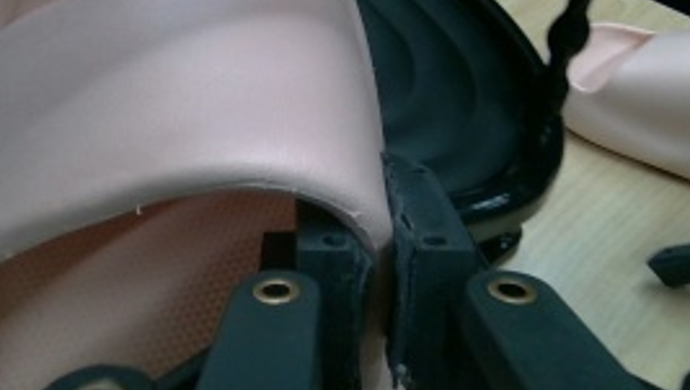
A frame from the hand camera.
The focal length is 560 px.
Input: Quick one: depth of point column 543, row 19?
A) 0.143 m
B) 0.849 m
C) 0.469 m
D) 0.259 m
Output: C) 0.469 m
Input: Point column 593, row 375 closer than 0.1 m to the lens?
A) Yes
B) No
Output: A) Yes
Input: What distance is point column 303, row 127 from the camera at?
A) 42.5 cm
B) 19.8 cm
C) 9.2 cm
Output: C) 9.2 cm
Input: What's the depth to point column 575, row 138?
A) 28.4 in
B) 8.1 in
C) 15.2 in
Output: C) 15.2 in
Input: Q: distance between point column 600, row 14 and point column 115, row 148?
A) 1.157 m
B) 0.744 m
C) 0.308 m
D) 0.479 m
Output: D) 0.479 m
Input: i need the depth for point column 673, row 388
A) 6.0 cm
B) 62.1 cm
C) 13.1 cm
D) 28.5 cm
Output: D) 28.5 cm
